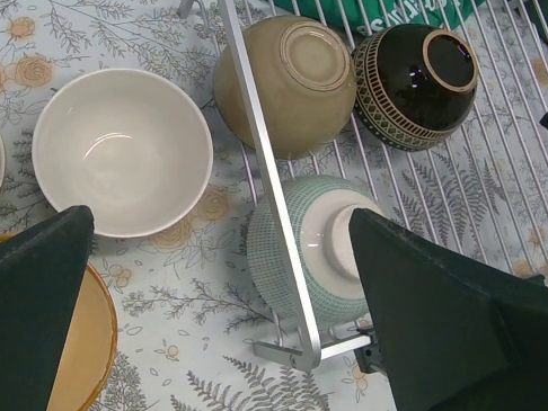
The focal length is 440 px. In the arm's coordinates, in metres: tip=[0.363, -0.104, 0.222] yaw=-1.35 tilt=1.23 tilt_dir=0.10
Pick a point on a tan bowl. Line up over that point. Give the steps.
Tan bowl: pixel (89, 350)
Spot straight below the gripper: (137, 271)
Gap right in the image ≈ -0.032 m
Gap up in the image ≈ -0.051 m
Image right, in the arm's axes = (cos(yaw), sin(yaw)) = (cos(-1.35), sin(-1.35)) = (0.219, -0.976)
Image up, in the arm's axes = (-sin(yaw), cos(yaw)) = (0.976, 0.219)
Move = gap right * image right + gap up * image up = -0.032 * (0.219, -0.976) + (-0.051) * (0.976, 0.219) = (-0.057, 0.020) m
Target = tip + move = (0.363, -0.104) + (-0.057, 0.020) = (0.306, -0.084) m
Distance to move = sqrt((-0.057)^2 + 0.020^2) = 0.060 m
Lined up already (within 0.02 m)? 0.060 >= 0.02, so no
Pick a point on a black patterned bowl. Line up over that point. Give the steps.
Black patterned bowl: pixel (417, 70)
Spot straight below the gripper: (137, 271)
Gap right in the image ≈ 0.190 m
Gap up in the image ≈ 0.148 m
Image right, in the arm's axes = (cos(yaw), sin(yaw)) = (cos(-1.35), sin(-1.35)) = (0.219, -0.976)
Image up, in the arm's axes = (-sin(yaw), cos(yaw)) = (0.976, 0.219)
Move = gap right * image right + gap up * image up = 0.190 * (0.219, -0.976) + 0.148 * (0.976, 0.219) = (0.186, -0.153) m
Target = tip + move = (0.363, -0.104) + (0.186, -0.153) = (0.549, -0.257) m
Distance to move = sqrt(0.186^2 + (-0.153)^2) = 0.241 m
Lined up already (within 0.02 m)? 0.241 >= 0.02, so no
